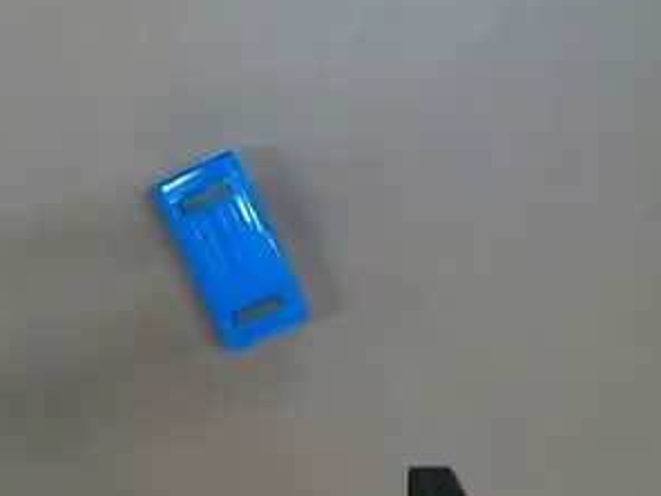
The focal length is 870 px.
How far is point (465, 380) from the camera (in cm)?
52.3
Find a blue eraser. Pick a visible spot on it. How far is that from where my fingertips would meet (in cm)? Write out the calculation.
Where the fingertips would meet: pixel (160, 474), depth ≈ 15.6 cm
Blue eraser: pixel (208, 202), depth ≈ 49.0 cm
Ahead = object depth − fingertip depth = 49.0 − 15.6 = 33.4 cm
Right of the fingertips ≈ 0.9 cm
Down from the fingertips ≈ -3.7 cm
Total distance = √(ahead² + right² + down²) = √(33.4² + 0.9² + (-3.7)²) = 33.6 cm
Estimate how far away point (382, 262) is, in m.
0.520
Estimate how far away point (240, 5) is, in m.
0.514
